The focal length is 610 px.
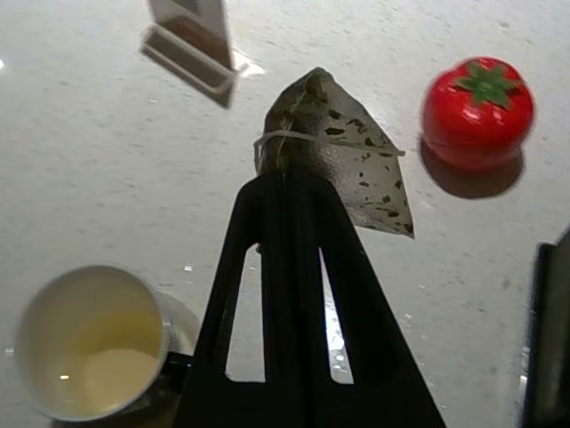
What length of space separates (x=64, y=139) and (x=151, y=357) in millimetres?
214

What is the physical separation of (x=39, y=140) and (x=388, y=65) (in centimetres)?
28.9

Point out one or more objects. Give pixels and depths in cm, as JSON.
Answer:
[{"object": "tea bag", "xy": [335, 152], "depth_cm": 14.3}, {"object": "cup", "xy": [90, 354], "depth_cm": 36.0}]

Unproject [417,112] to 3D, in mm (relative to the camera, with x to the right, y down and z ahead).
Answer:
(101, -78, 482)

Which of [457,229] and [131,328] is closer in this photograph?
[131,328]

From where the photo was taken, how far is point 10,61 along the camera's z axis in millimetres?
522

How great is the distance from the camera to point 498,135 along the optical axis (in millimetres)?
412

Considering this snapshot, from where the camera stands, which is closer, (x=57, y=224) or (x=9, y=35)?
(x=57, y=224)

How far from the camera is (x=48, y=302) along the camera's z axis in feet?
1.117

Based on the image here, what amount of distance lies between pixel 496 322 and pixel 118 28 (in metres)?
0.391

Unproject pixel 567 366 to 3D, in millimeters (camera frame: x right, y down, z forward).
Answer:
(147, 80, 332)

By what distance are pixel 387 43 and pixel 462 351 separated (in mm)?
259

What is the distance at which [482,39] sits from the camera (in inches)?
20.15

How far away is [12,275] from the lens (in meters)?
0.428

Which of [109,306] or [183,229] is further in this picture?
[183,229]

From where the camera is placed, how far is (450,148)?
42.5 cm

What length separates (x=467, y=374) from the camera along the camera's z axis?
389mm

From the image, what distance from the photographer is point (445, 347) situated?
1.301 feet
